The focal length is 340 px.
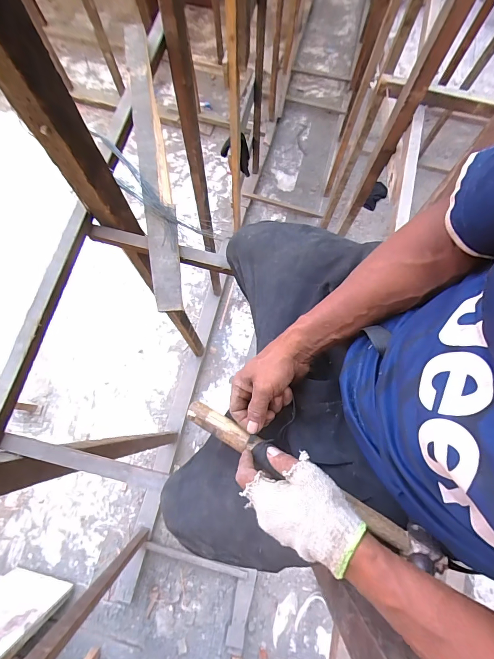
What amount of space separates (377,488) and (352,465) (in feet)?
0.122

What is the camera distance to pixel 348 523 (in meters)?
0.330

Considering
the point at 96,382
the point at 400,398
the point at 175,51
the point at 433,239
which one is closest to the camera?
the point at 400,398

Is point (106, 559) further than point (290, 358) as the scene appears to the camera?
Yes

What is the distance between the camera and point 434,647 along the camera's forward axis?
27.4 cm

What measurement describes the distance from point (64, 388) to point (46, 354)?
29.3 centimetres

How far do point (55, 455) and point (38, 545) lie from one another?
211.8 cm

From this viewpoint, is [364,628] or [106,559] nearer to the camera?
[364,628]

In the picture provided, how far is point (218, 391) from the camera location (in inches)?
93.36

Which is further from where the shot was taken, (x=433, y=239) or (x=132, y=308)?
(x=132, y=308)

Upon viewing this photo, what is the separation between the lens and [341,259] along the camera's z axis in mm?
487

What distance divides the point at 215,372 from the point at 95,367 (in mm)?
929

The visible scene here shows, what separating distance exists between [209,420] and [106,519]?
88.54 inches

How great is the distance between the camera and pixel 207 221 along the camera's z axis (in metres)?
1.518

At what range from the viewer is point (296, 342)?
414 mm

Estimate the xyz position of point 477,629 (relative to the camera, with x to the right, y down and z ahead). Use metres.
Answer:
(0.187, 0.243, 0.271)

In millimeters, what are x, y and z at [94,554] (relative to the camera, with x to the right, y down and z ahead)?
(-970, 1430, 2142)

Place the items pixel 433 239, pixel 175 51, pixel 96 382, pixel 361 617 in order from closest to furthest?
pixel 433 239, pixel 361 617, pixel 175 51, pixel 96 382

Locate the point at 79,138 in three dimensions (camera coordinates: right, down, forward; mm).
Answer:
(-286, -326, 575)

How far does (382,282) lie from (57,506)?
8.814 feet

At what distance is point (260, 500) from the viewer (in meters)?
0.358

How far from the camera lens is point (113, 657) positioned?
1924 millimetres

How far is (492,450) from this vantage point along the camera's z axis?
221 mm
